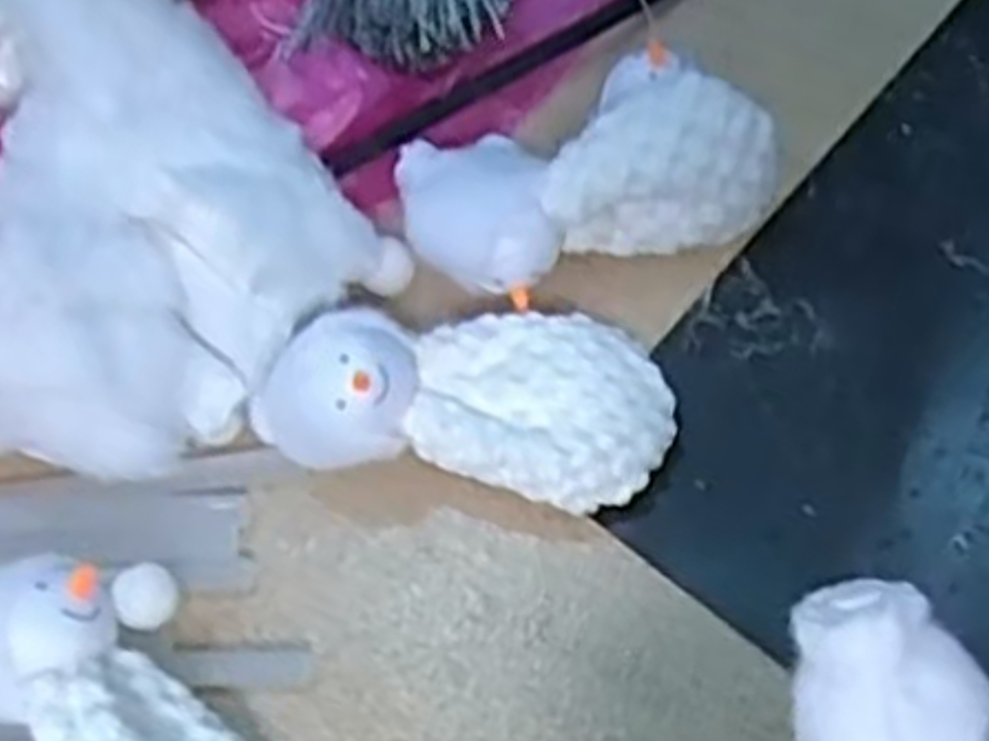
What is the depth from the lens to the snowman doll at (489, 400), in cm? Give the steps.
Edges: (273, 362), (676, 435)
Real span across the line of sight ≈ 8.8 cm
Span in the image = √((676 - 273)² + (435 - 362)²) = 410 px
Focal length ≈ 1460 px
Distance = focal length · real span / span in the image = 1460 · 8.8 / 410 = 31.3 cm
